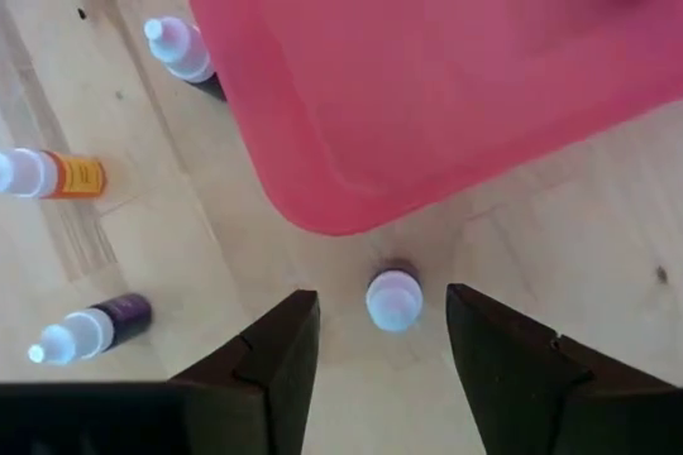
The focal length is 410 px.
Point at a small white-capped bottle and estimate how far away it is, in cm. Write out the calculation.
Location: (27, 172)
Opposite edges: (32, 196), (35, 150)
Size in the image = √((35 - 32)² + (196 - 150)²) = 46 px
True size ≈ 1.7 cm
Depth = focal length · true size / size in the image = 410 · 1.7 / 46 = 15.2 cm
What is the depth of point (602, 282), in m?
0.147
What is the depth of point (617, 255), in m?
0.146
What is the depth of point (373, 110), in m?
0.155
